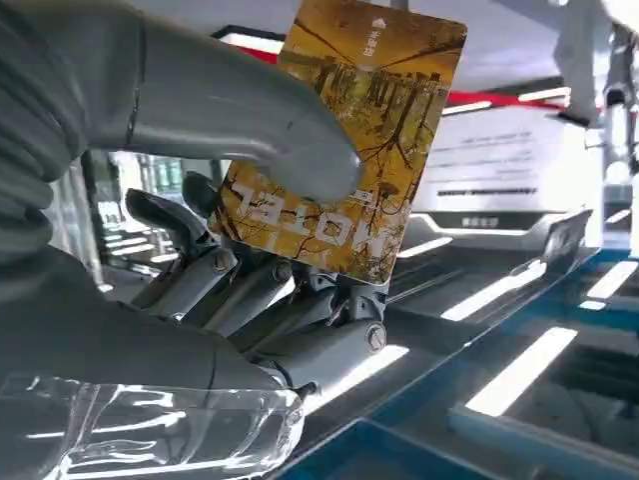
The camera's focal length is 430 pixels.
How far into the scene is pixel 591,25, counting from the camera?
2.673 metres
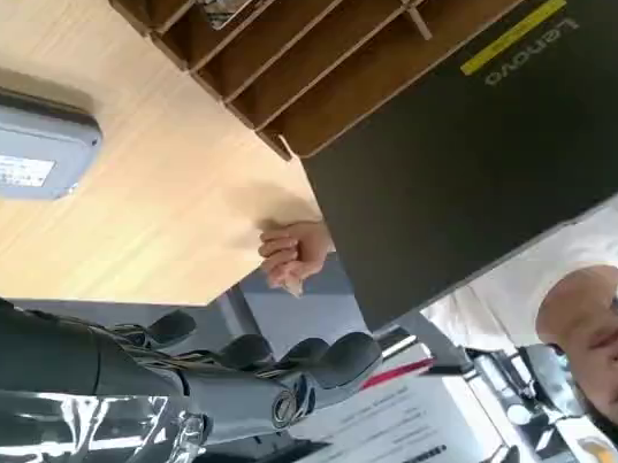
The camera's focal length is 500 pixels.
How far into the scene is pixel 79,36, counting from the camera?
0.297 metres
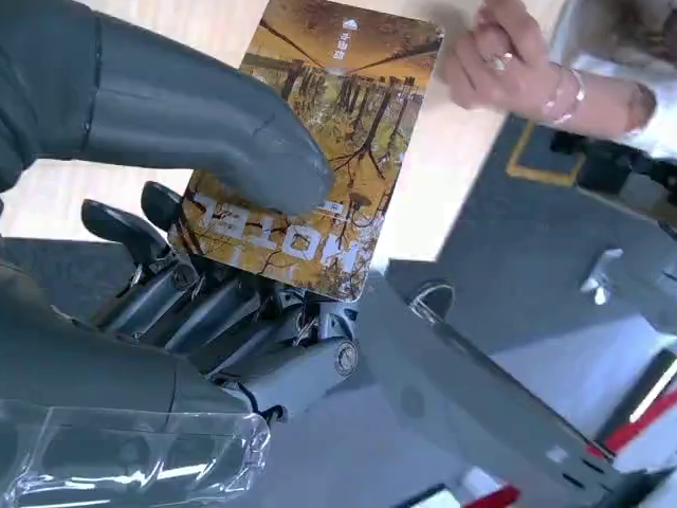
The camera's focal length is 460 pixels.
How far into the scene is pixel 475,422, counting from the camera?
1.244 metres
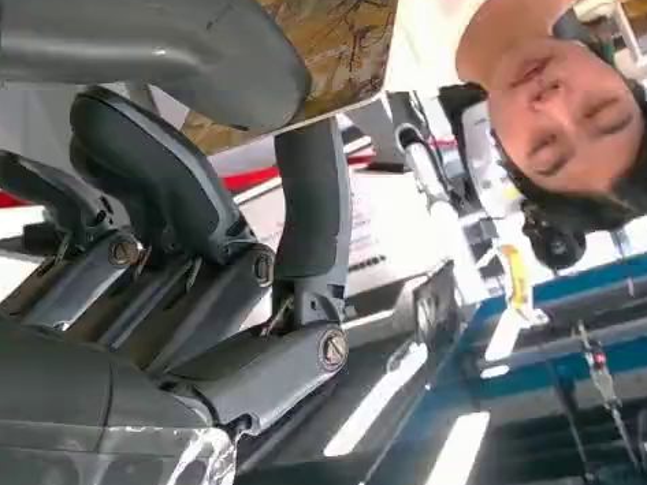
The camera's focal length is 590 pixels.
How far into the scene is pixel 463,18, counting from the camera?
0.761 metres
